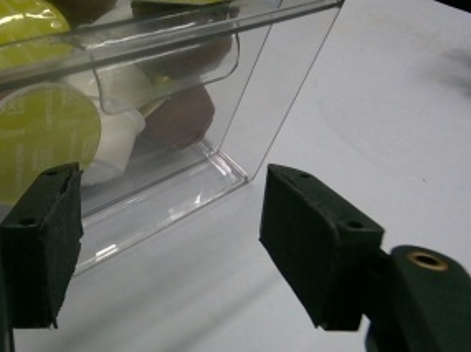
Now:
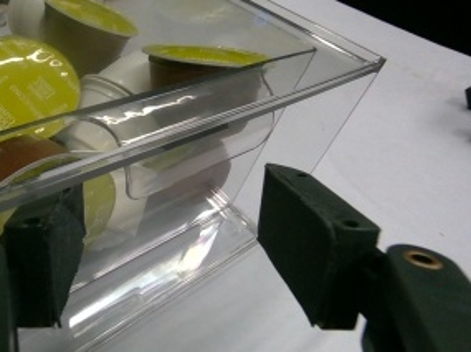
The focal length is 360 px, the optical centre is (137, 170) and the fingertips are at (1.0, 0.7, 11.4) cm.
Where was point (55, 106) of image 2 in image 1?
[48, 54]
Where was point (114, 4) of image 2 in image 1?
out of view
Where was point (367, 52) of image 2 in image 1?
out of view
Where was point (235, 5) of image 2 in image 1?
out of view
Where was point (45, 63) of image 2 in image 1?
[39, 14]
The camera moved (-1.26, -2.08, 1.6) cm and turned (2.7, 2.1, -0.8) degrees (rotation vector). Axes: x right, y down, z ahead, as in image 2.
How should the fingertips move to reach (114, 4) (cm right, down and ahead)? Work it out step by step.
Match in image 1: out of view, so can't triangulate
Estimated depth: about 23.2 cm
Right of the camera = (x - centre x) * depth / focal length = (114 - 137) * 23.2 / 360 = -1.5 cm
Down from the camera = (y - centre y) * depth / focal length = (4 - 170) * 23.2 / 360 = -10.7 cm
Offset = (right, down, depth) - fingertips = (-1.5, -10.7, 23.2) - (1.0, 0.7, 11.4) = (-2.5, -11.4, 11.8) cm
Would closing now pinch that exact spot? no
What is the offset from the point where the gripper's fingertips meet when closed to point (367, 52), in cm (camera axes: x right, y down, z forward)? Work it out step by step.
Match in image 1: out of view, so can't triangulate
Estimated depth: about 13.0 cm
Right of the camera = (x - centre x) * depth / focal length = (367 - 137) * 13.0 / 360 = 8.3 cm
Down from the camera = (y - centre y) * depth / focal length = (52 - 170) * 13.0 / 360 = -4.3 cm
Offset = (right, down, depth) - fingertips = (8.3, -4.3, 13.0) - (1.0, 0.7, 11.4) = (7.3, -5.0, 1.6) cm
Would closing now pinch that exact spot? no
